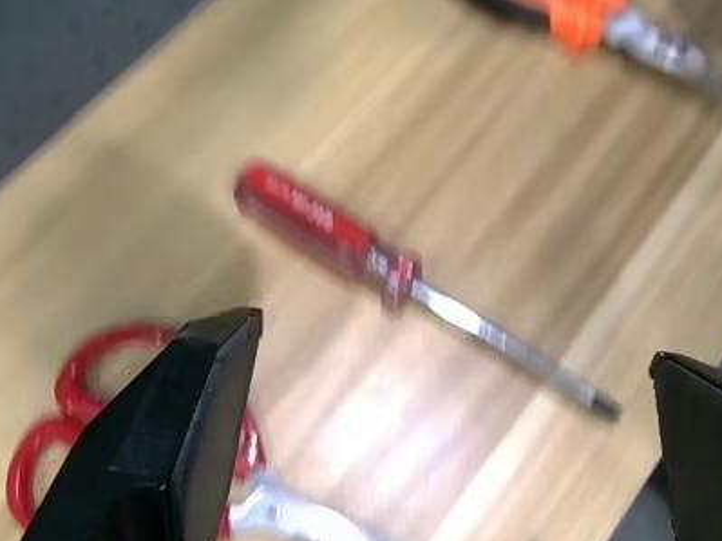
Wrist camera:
From the camera, how far is the spot at (303, 337)? Tell me briefly.

Roughly 29 cm from the viewpoint.

Say how far the spot at (719, 156) is from the spot at (625, 299). Tell me briefly.

~9 cm

What is the Euclidean distance between the spot at (328, 129) and the spot at (493, 424)? Answer in a sentence.

The distance is about 15 cm.

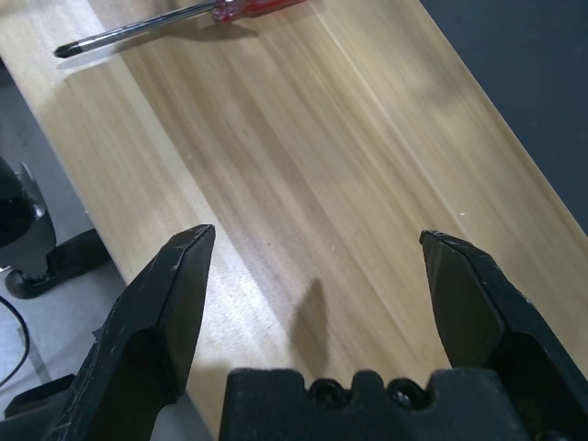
From the camera, how far is the spot at (107, 96)? Tell me briefly.

Roughly 21 cm from the viewpoint.

Say how far the spot at (311, 260) is from the spot at (235, 174). Tell me briefly.

~7 cm

What is the Euclidean distance between the spot at (568, 225) and the spot at (107, 96)? Answer in a sentence.

The distance is about 33 cm.

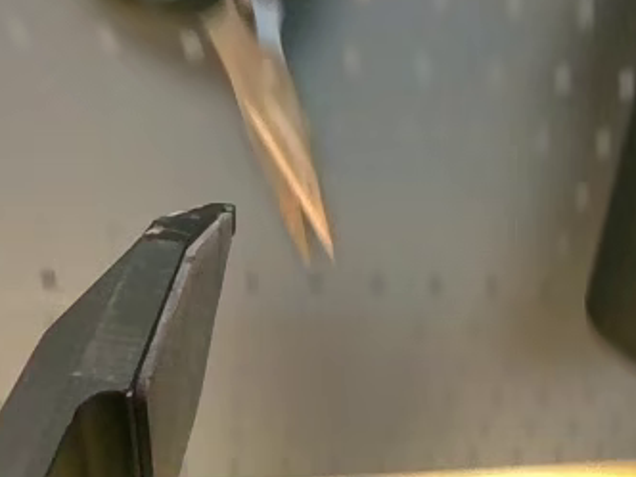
From the camera, how far is the spot at (366, 33)? Tell me briefly.

Roughly 23 cm from the viewpoint.

Say how far the spot at (619, 280) is from the spot at (366, 33). Tell me briefly.

~10 cm

What is the Euclidean distance between the spot at (41, 81) and the spot at (106, 8)? Answer in a sentence.

The distance is about 3 cm.

